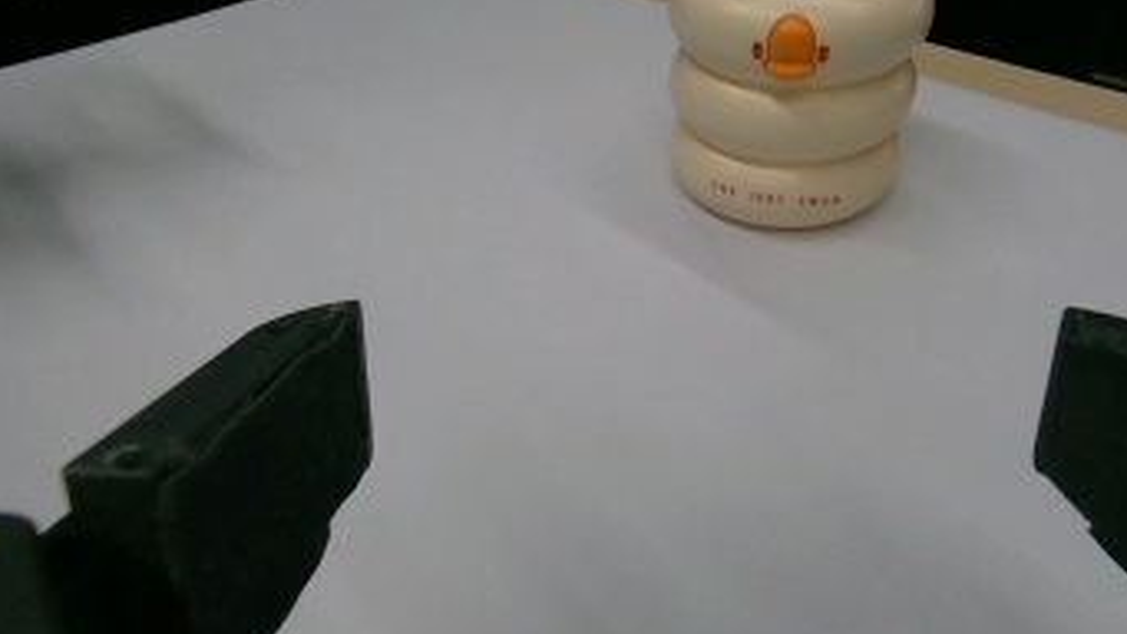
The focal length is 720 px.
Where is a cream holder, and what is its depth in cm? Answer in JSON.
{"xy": [794, 84], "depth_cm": 26.2}
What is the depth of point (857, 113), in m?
0.270
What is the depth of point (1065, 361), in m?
0.082
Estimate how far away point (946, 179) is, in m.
0.330
